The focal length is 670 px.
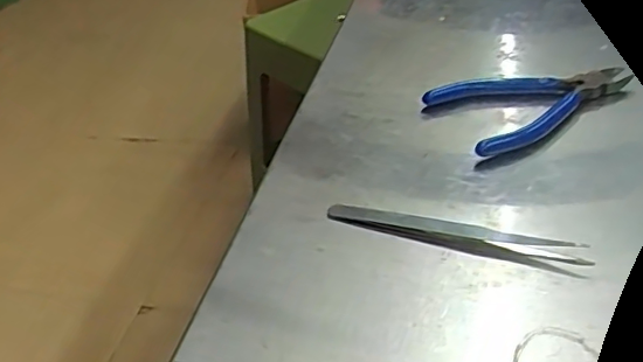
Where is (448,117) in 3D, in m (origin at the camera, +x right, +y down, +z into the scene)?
(0.081, -0.041, 0.424)

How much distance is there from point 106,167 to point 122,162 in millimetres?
45

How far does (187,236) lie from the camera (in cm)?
134.5

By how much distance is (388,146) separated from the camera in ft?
1.338

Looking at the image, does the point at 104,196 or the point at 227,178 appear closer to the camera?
the point at 227,178

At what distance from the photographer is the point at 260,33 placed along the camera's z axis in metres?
1.154

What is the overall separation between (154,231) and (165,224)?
0.027 m

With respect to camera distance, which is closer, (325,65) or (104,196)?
(325,65)

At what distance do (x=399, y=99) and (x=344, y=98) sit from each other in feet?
0.121

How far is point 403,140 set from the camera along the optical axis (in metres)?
0.410

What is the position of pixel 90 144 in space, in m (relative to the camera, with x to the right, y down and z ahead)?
(-0.616, -0.098, 1.779)

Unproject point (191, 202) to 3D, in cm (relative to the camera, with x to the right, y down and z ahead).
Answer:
(-28.2, 4.7, 144.3)

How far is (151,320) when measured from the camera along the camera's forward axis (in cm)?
127.4

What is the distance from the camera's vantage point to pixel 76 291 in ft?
4.526

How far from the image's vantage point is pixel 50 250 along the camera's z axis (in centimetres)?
149.8

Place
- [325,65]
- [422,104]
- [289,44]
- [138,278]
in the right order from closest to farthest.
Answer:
[422,104] → [325,65] → [289,44] → [138,278]

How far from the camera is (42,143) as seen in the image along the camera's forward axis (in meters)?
1.915

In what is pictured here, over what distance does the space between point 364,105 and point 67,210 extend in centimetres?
136.8

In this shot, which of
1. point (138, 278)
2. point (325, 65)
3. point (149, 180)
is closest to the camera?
point (325, 65)

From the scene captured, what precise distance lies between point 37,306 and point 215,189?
450 millimetres

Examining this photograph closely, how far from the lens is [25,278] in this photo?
1.452m

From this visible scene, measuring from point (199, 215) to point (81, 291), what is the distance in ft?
0.945

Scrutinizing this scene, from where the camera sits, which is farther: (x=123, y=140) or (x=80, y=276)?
(x=123, y=140)
